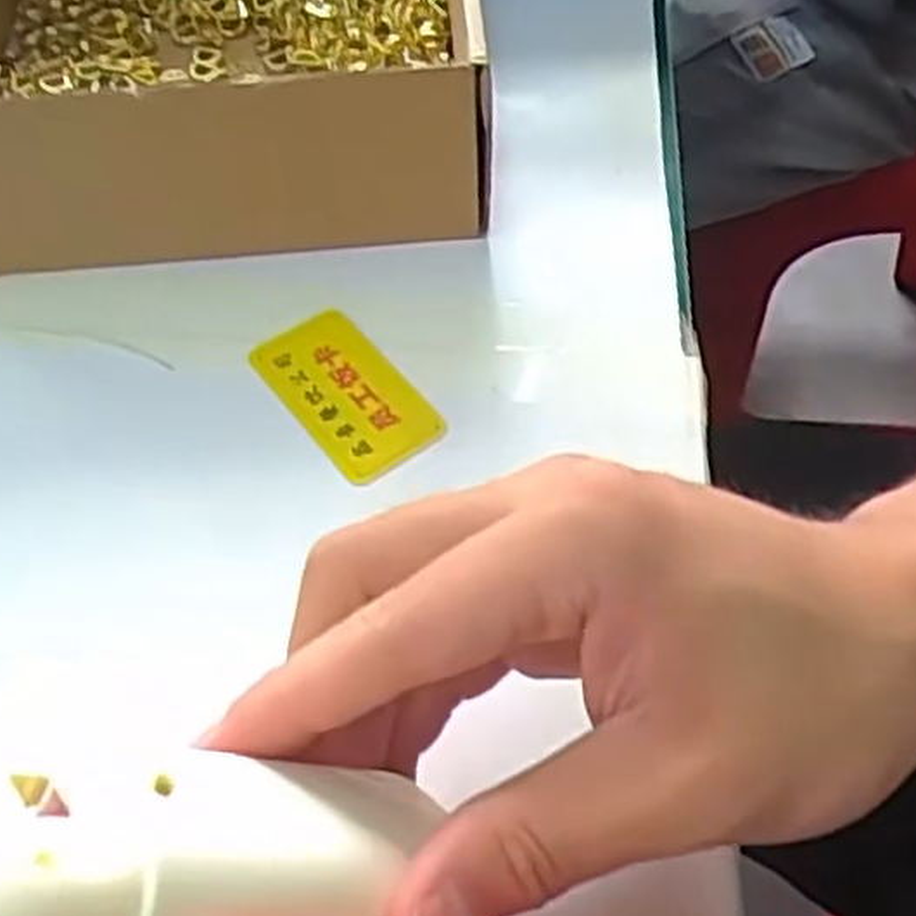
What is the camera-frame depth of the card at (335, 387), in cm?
36.0
